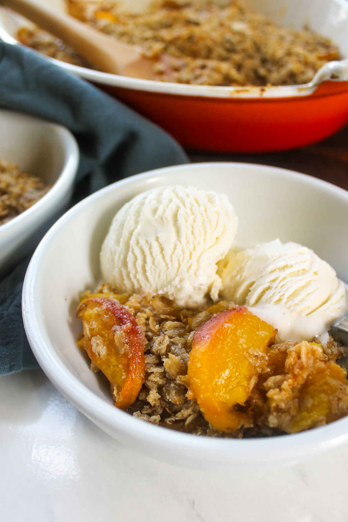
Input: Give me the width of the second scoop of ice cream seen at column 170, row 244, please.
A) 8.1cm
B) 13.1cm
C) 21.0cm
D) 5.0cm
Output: D)
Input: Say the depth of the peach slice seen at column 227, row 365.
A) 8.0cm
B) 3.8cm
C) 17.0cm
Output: C)
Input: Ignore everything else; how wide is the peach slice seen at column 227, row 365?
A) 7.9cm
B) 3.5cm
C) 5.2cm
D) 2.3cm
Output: D)
